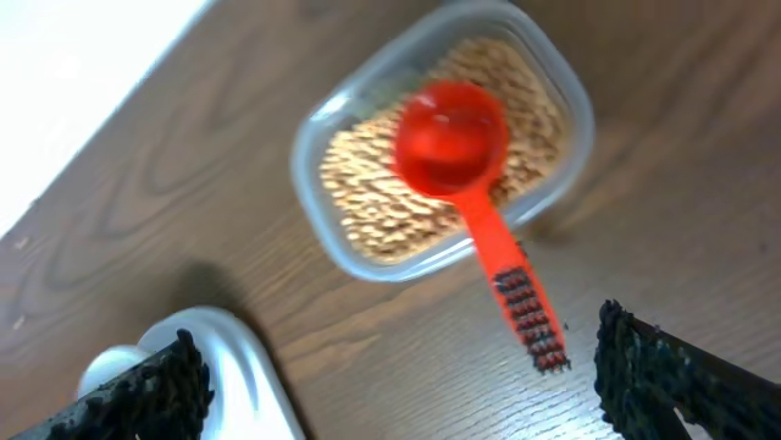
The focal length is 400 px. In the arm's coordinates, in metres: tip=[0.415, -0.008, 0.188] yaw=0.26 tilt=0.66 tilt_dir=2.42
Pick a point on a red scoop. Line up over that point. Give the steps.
Red scoop: at (452, 136)
Spot straight below the gripper: (499, 298)
Gap right in the picture ≈ -0.012 m
Gap up in the picture ≈ 0.092 m
Picture right, in the arm's axes = (cos(yaw), sin(yaw)) = (cos(0.26), sin(0.26)) = (0.966, 0.257)
Picture up, in the arm's axes = (-sin(yaw), cos(yaw)) = (-0.257, 0.966)
Move = gap right × picture right + gap up × picture up = -0.012 × (0.966, 0.257) + 0.092 × (-0.257, 0.966) = (-0.035, 0.086) m
New position = tip + move = (0.415, -0.008) + (-0.035, 0.086) = (0.380, 0.078) m
Length of the move = √((-0.035)² + 0.086²) = 0.093 m
Already lined up (within 0.02 m)? 0.093 ≥ 0.02, so no
